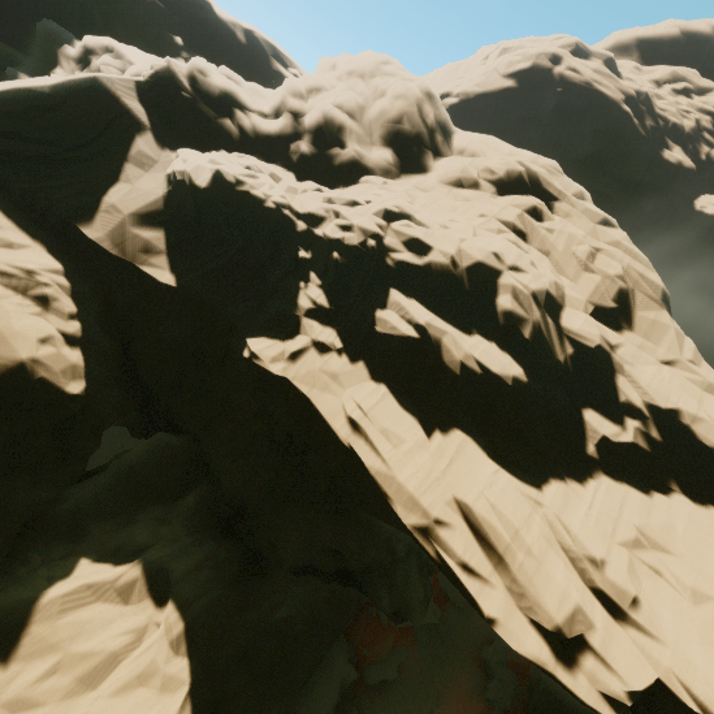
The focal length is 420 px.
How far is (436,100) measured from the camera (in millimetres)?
24256

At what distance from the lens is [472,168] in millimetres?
21031

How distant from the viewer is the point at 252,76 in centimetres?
4921

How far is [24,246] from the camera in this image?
1565 centimetres

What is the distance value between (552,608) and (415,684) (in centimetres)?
1785

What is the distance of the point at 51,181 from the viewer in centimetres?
1751

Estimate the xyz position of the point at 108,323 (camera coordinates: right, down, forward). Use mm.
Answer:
(-10197, -1368, 17716)

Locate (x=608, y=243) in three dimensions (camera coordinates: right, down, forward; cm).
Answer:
(1127, -505, 1824)

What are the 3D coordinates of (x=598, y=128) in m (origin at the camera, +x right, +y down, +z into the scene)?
(31.60, -29.75, 53.49)

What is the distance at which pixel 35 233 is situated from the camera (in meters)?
16.3

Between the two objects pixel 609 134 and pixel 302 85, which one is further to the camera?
pixel 609 134

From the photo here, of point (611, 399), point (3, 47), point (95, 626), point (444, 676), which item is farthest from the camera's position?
point (3, 47)

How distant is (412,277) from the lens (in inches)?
629

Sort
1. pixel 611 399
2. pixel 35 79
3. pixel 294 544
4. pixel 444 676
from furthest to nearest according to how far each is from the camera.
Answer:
pixel 444 676, pixel 35 79, pixel 294 544, pixel 611 399

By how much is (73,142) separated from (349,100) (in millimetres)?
13390

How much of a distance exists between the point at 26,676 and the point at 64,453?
6.84m

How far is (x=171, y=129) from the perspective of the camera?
20.9 metres

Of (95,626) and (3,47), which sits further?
(3,47)

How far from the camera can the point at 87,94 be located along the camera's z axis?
1894 centimetres

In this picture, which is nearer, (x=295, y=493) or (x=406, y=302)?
(x=406, y=302)

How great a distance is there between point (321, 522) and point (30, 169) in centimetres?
1802

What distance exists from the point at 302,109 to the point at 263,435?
17.7 meters

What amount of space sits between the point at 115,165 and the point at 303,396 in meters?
13.3
